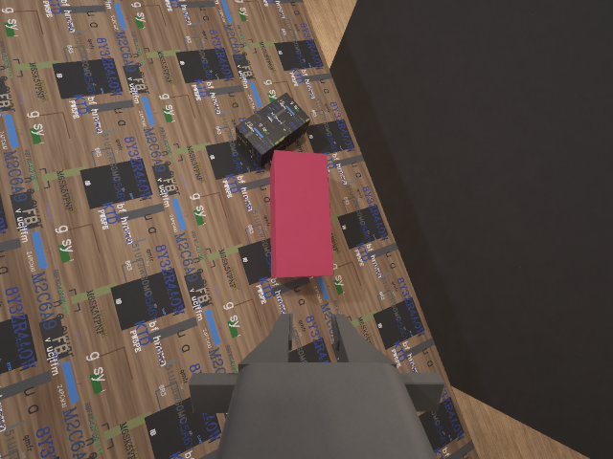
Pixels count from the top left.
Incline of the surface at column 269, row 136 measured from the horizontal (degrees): 0
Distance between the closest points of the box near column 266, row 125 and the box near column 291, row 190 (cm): 1.3
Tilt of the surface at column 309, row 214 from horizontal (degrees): 0
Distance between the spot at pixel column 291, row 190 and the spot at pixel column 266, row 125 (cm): 12.7
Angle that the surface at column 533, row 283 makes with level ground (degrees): 90
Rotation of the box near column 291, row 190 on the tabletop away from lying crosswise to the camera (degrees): 88
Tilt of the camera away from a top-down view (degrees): 17
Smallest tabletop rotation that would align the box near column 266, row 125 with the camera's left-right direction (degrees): 44
